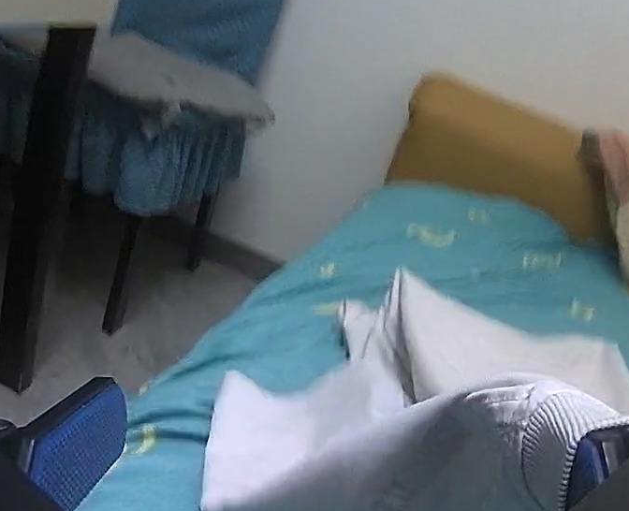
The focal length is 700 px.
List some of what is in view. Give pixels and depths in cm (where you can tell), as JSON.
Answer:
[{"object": "teal bed sheet", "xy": [461, 234], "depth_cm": 99.6}, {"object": "white T-shirt", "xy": [368, 468]}]

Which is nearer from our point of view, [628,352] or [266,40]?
[628,352]

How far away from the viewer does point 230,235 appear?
5.196 feet

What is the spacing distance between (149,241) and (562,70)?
0.976 meters

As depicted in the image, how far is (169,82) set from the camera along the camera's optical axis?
1143 mm

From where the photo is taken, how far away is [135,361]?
120.6 cm

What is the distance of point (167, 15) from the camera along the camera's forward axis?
1402 mm

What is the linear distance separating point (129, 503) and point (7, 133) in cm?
96.3

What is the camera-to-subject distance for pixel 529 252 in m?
1.034

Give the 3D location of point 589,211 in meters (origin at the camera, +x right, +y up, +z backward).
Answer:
(0.485, 0.075, -1.172)

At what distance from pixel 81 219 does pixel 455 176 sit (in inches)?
34.41

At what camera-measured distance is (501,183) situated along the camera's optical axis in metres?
1.213

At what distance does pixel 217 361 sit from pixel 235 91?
0.841 m

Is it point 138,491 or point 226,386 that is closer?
point 138,491

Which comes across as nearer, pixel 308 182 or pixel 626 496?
pixel 626 496

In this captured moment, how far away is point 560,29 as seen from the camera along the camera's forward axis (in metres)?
1.253

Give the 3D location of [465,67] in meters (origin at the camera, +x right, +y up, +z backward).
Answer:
(0.299, 0.368, -1.327)

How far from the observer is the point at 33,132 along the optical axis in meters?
0.859
